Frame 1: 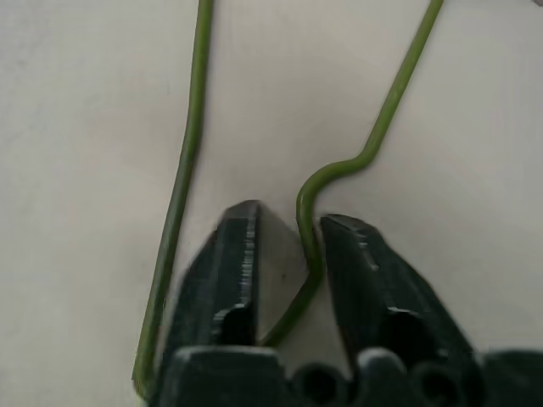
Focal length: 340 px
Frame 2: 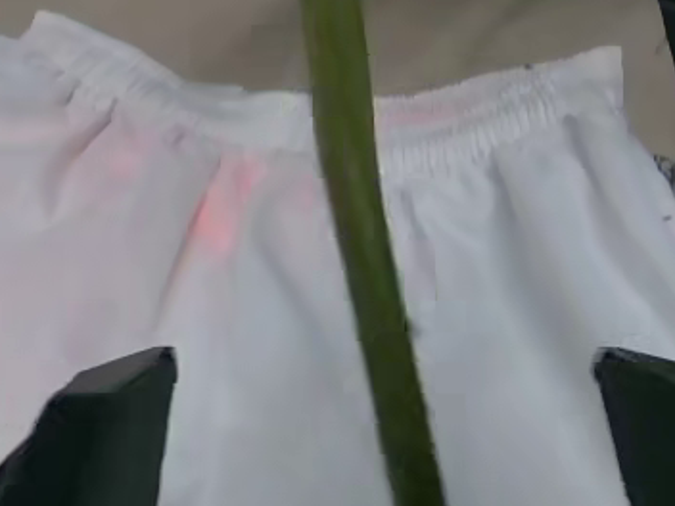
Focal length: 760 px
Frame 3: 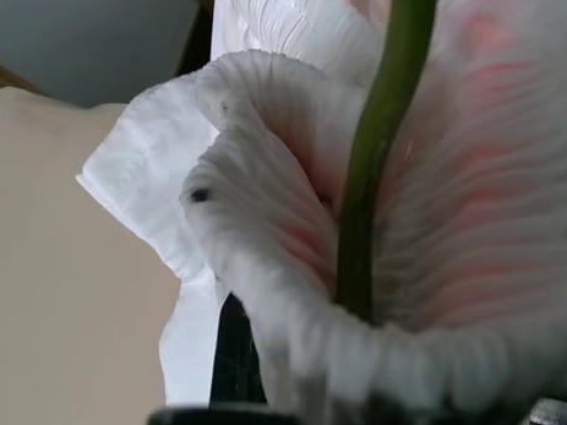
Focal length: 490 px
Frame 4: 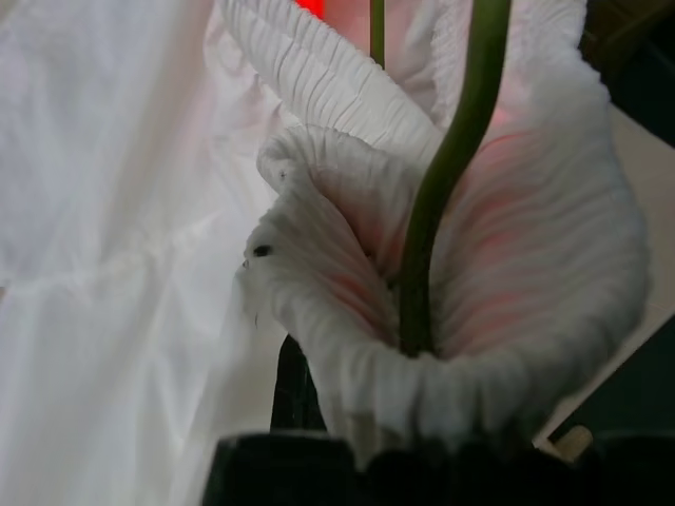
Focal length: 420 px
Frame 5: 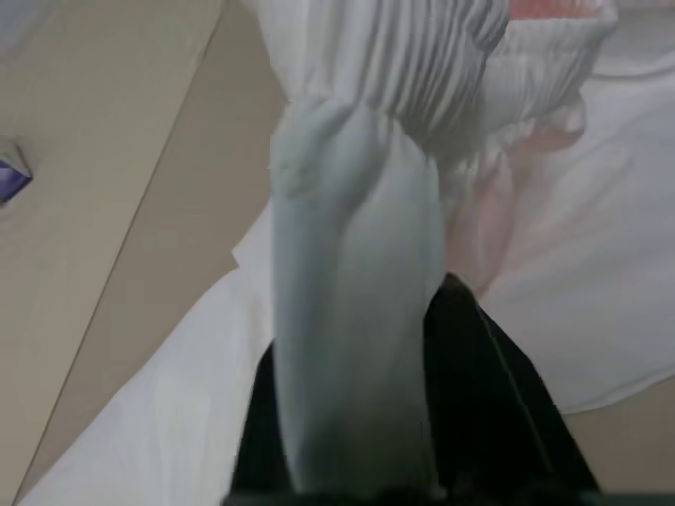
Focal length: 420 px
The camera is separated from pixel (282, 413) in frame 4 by 0.08 m.
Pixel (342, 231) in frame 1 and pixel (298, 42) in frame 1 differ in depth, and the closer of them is pixel (342, 231) in frame 1.
